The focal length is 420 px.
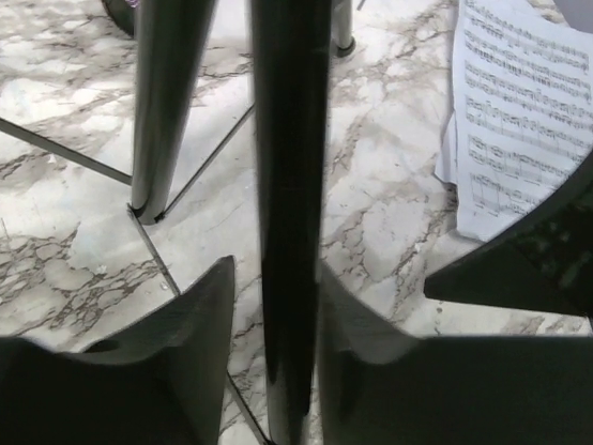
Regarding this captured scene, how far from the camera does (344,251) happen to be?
30.5 centimetres

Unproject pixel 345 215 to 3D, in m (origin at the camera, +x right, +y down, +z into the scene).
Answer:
(0.036, -0.005, 0.315)

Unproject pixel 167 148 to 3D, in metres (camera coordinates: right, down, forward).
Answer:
(-0.049, -0.028, 0.157)

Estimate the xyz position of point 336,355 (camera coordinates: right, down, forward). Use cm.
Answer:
(0.6, 2.1, 6.6)

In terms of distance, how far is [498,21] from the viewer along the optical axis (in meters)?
0.461

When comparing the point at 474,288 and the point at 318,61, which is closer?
the point at 318,61

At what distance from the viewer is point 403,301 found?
0.310 metres

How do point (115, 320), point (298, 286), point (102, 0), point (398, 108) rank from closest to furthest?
point (298, 286), point (115, 320), point (102, 0), point (398, 108)

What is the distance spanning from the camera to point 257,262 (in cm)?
27.9

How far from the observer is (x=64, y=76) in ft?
0.884

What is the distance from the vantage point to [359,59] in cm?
36.8

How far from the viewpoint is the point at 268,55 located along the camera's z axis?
0.197 feet

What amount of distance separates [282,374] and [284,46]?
0.075 metres

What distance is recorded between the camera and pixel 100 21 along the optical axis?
29.0 centimetres

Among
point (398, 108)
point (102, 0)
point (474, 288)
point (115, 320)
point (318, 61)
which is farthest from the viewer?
point (398, 108)

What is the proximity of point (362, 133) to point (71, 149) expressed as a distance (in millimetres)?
215

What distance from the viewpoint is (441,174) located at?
360mm

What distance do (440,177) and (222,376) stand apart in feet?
0.963

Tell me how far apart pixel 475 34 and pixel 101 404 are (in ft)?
1.623

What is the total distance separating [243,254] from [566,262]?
181 millimetres

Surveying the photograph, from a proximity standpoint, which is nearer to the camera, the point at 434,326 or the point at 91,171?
the point at 91,171

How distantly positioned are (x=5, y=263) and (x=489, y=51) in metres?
0.467

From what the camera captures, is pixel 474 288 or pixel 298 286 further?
pixel 474 288
